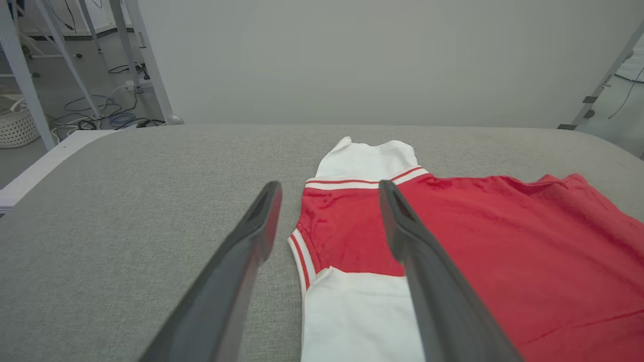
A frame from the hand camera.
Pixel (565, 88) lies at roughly six hundred fifty-one millimetres from the camera.
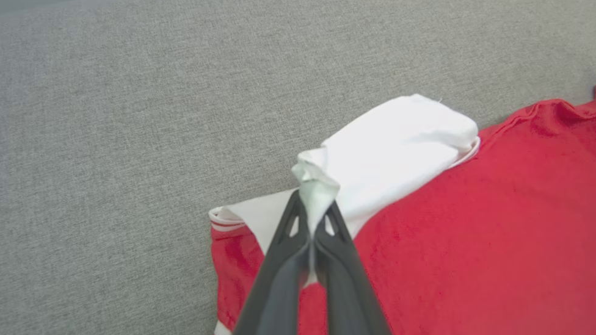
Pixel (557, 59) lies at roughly two hundred seventy-eight millimetres from the camera.
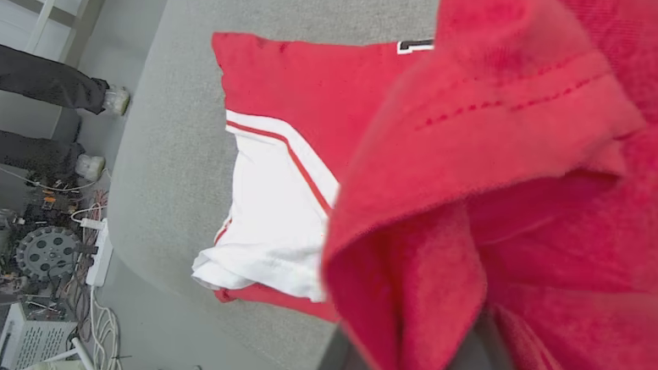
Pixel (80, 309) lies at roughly one thousand seven hundred thirty-three millimetres from the camera.
